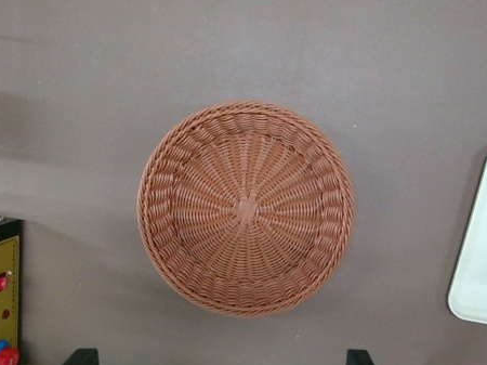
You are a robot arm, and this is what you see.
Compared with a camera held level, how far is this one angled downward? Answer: Around 82°.
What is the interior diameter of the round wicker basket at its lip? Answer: Around 27.5 centimetres.
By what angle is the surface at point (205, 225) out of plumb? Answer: Around 86°.
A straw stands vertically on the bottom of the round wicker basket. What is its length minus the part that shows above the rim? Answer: Around 4.7 centimetres.
